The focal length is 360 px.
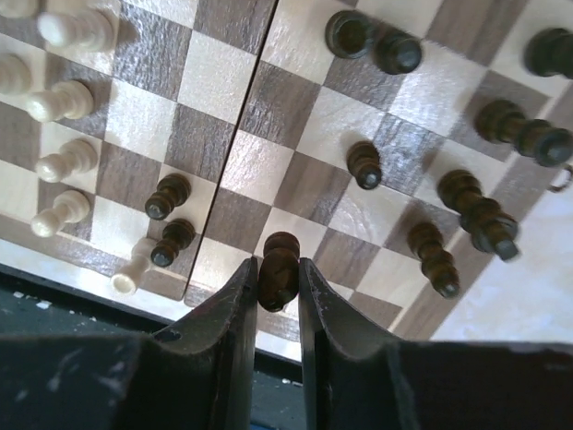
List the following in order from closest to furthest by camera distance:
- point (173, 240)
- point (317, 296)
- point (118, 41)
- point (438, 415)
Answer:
point (438, 415), point (317, 296), point (118, 41), point (173, 240)

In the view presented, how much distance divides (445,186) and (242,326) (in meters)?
0.12

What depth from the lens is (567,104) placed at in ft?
0.49

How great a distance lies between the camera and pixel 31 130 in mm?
173

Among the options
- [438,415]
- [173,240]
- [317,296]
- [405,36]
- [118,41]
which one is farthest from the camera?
[173,240]

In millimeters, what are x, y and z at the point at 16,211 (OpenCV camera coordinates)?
(-147, -2, 196)

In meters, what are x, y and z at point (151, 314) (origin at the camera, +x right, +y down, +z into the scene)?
(-0.098, 0.072, 0.262)

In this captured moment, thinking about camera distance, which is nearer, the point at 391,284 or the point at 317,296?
the point at 317,296

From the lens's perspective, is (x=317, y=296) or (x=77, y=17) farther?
(x=77, y=17)

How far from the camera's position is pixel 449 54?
143mm

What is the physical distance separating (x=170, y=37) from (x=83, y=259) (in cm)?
13.3

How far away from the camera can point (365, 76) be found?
5.88 inches

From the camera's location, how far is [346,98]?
154 mm

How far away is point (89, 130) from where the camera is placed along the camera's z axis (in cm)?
17.1

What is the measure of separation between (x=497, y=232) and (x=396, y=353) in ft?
0.35

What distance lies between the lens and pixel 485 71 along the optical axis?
0.14 metres

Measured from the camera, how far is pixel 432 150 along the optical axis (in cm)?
16.1

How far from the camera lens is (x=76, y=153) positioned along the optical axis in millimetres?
166

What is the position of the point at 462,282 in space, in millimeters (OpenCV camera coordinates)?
(95, 36, 192)

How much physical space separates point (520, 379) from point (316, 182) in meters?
0.14

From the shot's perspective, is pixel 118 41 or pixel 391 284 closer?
pixel 118 41

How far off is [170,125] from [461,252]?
0.16 metres

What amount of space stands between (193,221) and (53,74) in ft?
0.30
